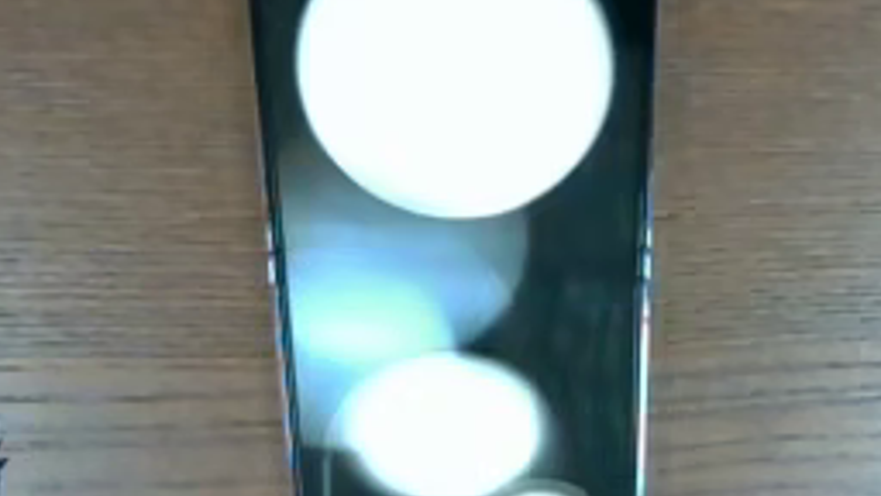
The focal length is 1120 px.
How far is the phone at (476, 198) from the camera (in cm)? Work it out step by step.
True span: about 7.1 cm
Opposite edges: (266, 198), (648, 198)
Span in the image = 648 - 266 = 382 px
Distance from the camera = focal length * true span / span in the image = 1120 * 7.1 / 382 = 20.8 cm
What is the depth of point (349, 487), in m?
0.226
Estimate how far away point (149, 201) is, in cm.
21.5
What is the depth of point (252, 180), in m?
0.214
